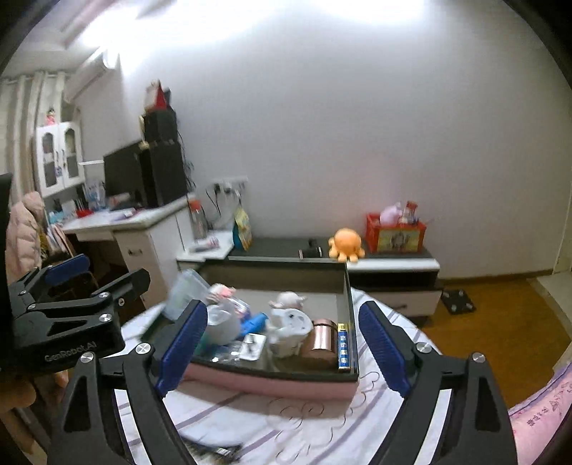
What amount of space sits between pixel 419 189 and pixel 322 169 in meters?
0.635

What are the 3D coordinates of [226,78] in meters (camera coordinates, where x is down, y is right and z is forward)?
(-1.030, -0.338, 1.049)

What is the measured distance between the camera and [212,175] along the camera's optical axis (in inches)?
52.87

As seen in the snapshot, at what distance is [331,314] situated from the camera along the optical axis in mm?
345

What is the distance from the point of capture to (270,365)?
25.6cm

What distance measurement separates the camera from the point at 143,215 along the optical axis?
1.030 m

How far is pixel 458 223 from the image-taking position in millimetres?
1179

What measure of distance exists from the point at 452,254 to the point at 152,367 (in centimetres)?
179.2

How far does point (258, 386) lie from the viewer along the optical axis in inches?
8.43

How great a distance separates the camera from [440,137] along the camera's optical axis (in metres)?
0.986

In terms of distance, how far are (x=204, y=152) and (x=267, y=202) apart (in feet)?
1.773

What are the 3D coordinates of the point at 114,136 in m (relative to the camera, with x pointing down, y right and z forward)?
(-0.931, -1.428, 1.308)

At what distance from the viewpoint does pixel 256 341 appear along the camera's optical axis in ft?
0.809

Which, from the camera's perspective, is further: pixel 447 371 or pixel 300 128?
pixel 300 128

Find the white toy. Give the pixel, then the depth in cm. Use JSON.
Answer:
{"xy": [287, 330], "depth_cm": 24.3}

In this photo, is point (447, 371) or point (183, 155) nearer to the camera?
point (447, 371)

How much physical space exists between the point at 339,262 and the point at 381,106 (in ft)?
3.715
